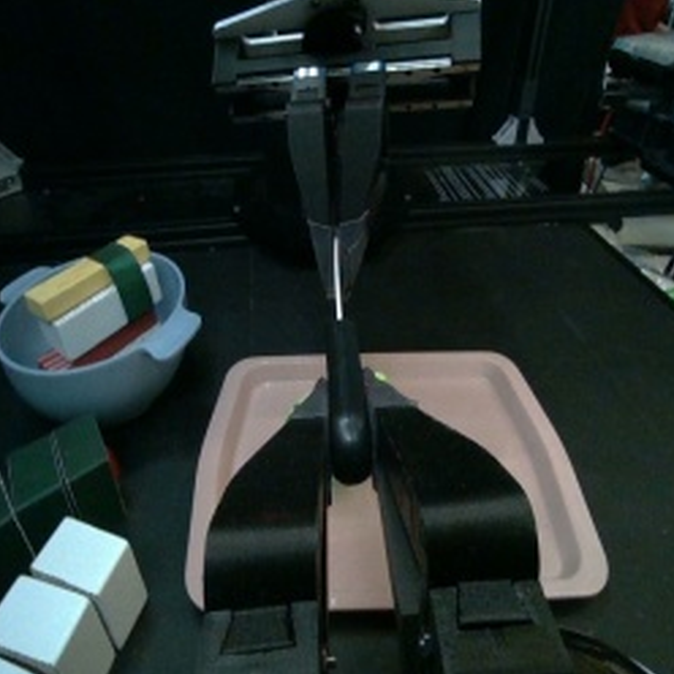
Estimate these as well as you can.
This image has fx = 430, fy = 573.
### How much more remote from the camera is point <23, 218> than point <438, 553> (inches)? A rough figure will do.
18 inches

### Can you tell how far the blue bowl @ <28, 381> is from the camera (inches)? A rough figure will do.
10 inches

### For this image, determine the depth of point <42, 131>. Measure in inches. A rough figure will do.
23 inches

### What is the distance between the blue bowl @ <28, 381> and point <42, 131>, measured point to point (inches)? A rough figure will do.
18 inches

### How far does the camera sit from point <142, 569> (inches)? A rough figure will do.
9 inches

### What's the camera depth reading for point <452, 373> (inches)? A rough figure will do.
13 inches

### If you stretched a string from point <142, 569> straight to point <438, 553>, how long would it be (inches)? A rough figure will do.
8 inches

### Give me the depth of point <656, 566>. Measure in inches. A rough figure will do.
9 inches

